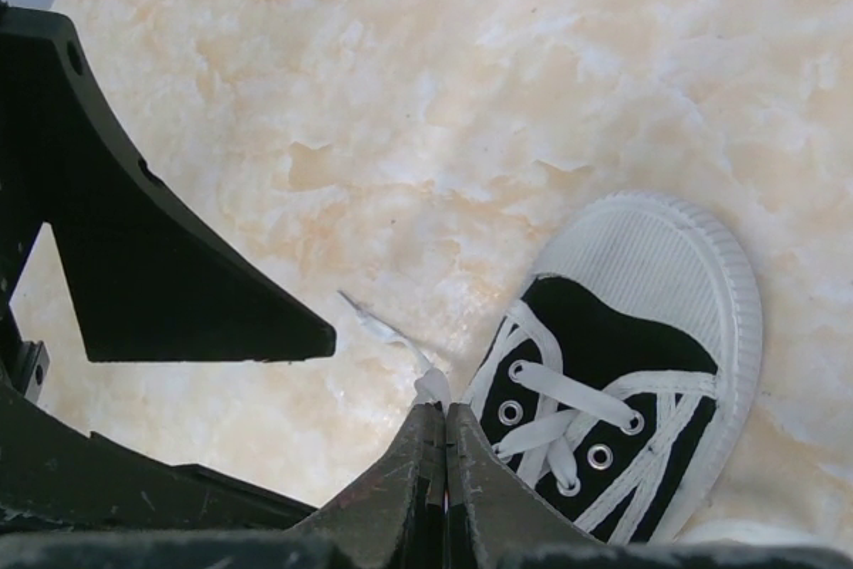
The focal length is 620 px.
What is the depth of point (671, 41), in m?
0.269
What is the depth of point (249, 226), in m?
0.358
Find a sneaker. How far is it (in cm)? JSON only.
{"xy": [609, 396], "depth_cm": 21.0}
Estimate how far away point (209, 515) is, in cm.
12.1
